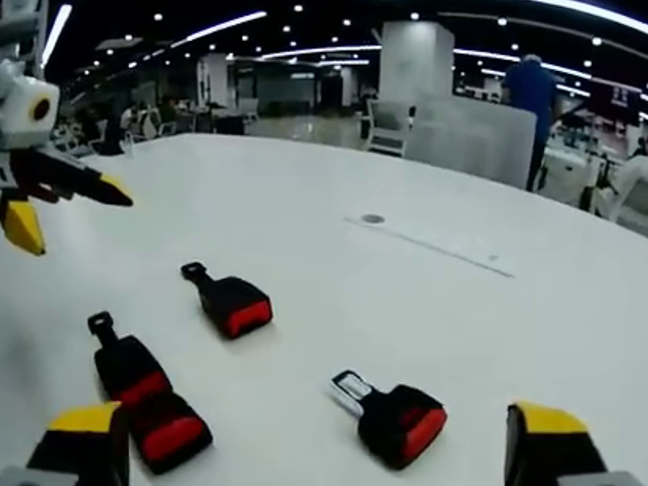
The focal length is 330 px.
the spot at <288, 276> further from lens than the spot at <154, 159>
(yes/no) no
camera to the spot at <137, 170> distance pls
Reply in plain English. 91.9 cm, roughly.
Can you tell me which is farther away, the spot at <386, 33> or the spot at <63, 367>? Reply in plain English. The spot at <386, 33> is the more distant one.
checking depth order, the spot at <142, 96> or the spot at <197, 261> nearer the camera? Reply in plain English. Going with the spot at <197, 261>.
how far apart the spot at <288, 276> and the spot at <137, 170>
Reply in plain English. Just about 80.7 cm.
